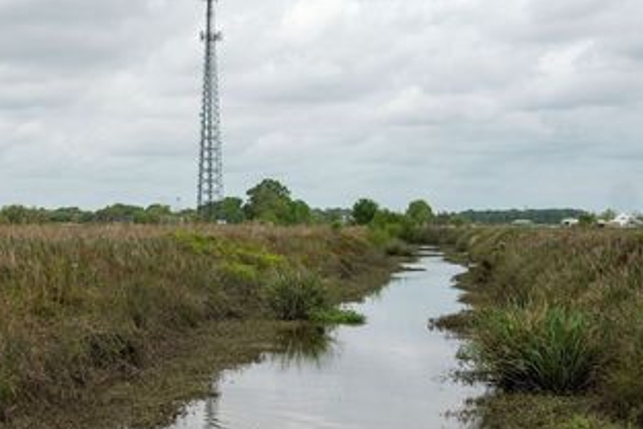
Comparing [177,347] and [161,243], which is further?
[161,243]

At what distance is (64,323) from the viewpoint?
16.3 meters

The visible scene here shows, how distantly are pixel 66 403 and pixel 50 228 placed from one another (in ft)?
50.9

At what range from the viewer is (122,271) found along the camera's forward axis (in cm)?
2279

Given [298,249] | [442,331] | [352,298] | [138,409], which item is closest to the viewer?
[138,409]

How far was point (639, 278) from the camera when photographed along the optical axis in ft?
67.6

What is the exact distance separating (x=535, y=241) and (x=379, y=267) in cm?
1203

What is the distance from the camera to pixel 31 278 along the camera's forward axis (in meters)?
18.1

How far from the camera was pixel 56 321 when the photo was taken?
1648cm

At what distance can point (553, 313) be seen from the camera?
16855mm

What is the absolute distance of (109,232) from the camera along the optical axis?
29.4 metres

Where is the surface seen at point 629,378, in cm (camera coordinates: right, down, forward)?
(401, 217, 1360)

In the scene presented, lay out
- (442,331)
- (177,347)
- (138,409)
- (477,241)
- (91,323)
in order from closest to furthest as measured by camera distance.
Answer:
(138,409) < (91,323) < (177,347) < (442,331) < (477,241)

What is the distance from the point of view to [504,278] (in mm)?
36833

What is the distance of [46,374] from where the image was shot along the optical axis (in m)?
13.9

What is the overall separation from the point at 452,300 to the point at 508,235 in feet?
117

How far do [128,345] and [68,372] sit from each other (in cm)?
310

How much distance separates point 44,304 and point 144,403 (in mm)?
3504

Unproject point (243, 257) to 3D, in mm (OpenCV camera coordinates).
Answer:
(-2831, 1563, 35364)

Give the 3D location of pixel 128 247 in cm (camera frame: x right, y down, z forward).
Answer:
(-523, 90, 2624)

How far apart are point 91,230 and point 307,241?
2247 cm

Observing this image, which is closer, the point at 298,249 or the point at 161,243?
the point at 161,243

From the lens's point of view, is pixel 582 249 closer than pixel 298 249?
Yes
